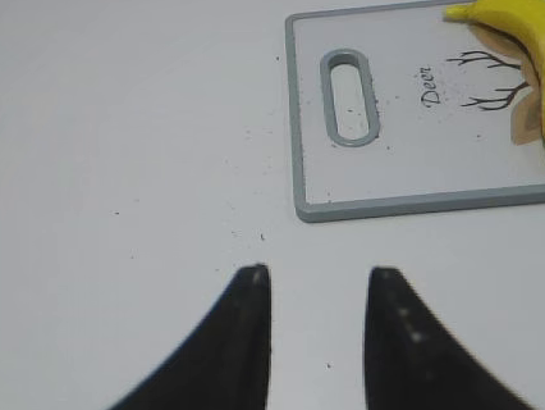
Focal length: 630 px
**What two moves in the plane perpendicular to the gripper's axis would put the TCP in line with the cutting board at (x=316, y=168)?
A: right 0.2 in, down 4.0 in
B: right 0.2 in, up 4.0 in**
A

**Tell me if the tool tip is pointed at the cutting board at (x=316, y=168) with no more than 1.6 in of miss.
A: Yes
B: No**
B

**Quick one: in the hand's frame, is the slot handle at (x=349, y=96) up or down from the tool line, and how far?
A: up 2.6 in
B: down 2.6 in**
B

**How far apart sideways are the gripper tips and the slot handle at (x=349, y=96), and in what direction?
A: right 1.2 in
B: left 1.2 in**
A

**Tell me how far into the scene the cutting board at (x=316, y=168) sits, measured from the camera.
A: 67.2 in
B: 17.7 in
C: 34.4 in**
B

